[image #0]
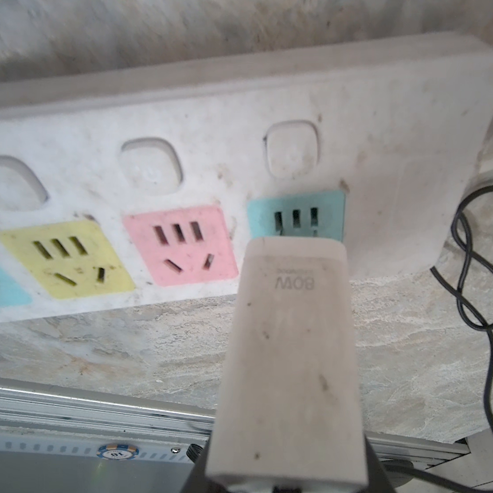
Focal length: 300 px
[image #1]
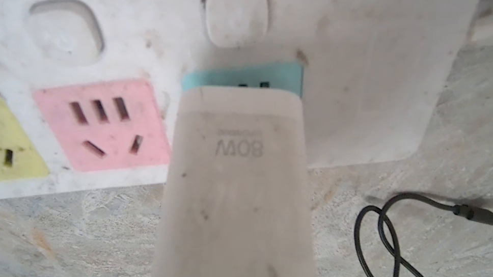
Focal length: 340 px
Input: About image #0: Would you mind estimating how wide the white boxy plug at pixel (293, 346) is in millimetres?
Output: 34 mm
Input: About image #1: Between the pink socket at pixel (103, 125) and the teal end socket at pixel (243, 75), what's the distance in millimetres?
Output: 50 mm
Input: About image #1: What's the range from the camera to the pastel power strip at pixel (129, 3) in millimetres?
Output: 86 mm
